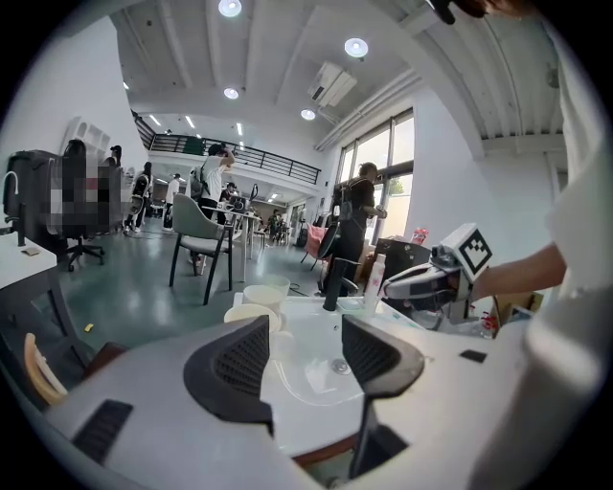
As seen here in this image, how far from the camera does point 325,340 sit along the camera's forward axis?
0.39 m

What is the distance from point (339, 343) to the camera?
40.3 cm

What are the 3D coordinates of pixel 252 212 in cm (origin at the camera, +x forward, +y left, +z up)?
(218.6, 84.3, 50.1)

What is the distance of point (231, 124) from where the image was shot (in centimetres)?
484.3

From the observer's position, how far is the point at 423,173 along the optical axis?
2132 millimetres

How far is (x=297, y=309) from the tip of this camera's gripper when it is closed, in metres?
0.35

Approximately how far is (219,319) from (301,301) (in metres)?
0.81

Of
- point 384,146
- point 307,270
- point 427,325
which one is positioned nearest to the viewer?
point 427,325

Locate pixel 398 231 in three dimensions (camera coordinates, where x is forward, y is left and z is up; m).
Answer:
(2.899, -2.067, 0.300)

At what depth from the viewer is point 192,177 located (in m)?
1.55

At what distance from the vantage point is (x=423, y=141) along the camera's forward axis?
2.08 m

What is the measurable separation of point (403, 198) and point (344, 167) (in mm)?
3285

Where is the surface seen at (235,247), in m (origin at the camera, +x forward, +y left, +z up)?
(3.177, 1.641, -0.065)

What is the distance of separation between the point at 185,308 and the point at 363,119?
6145 millimetres

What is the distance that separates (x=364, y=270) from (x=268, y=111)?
284.41 inches

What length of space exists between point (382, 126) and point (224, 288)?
226.80 inches

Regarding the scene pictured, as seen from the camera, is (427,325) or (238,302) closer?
(238,302)

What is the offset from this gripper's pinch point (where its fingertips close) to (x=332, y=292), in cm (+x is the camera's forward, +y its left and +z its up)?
(35.2, -8.1, -10.5)

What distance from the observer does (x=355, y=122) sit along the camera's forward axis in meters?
4.07

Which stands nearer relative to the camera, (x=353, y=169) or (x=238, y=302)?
(x=238, y=302)

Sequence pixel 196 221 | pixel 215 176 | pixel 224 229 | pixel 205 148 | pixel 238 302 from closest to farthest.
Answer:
pixel 238 302 → pixel 196 221 → pixel 224 229 → pixel 215 176 → pixel 205 148

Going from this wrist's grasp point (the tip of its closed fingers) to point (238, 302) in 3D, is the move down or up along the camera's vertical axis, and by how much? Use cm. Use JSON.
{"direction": "down", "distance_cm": 11.6}

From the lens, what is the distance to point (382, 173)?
3.35m

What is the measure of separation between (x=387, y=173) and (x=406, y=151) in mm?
753

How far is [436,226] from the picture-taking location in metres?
1.91

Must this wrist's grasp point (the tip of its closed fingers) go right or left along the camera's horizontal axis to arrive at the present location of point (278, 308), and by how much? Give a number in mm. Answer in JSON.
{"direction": "left", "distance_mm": 63}

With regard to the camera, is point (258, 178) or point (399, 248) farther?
point (258, 178)
